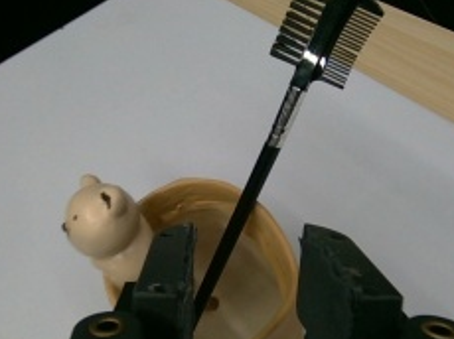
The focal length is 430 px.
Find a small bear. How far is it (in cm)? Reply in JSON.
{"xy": [107, 229], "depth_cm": 14.4}
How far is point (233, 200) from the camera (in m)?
0.171
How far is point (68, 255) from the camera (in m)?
0.262
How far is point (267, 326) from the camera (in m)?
0.134
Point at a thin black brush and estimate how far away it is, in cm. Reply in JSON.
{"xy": [332, 18], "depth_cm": 12.7}
